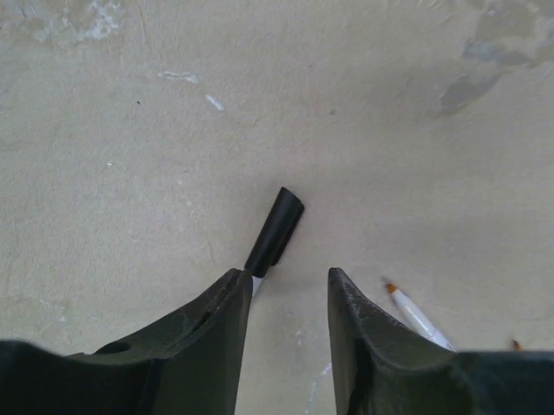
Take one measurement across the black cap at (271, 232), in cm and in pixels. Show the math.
Real span ≈ 1.4 cm
Opposite edges: (262, 228), (288, 241)
Apparent span = √((288 - 262)² + (241 - 228)²) = 29 px
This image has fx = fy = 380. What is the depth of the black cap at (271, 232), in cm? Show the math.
Depth = focal length · real span / apparent span = 380 · 1.4 / 29 = 18.3 cm
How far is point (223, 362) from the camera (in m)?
0.102
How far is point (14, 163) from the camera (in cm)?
16.4
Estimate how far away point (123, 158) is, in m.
0.168
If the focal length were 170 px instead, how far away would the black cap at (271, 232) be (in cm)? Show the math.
Depth = focal length · real span / apparent span = 170 · 1.4 / 29 = 8.2 cm
